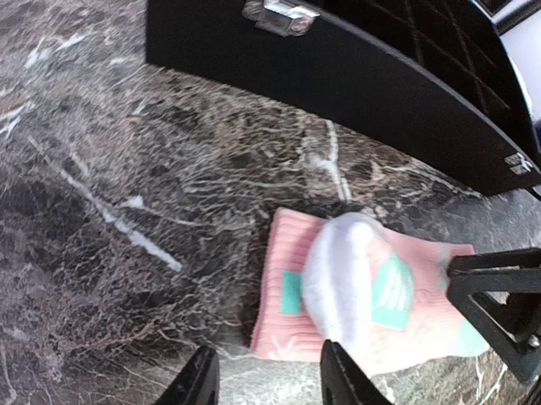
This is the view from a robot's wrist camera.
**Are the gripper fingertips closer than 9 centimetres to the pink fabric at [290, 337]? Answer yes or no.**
Yes.

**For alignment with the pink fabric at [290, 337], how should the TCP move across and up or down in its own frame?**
Right 1.2 centimetres and down 3.8 centimetres.

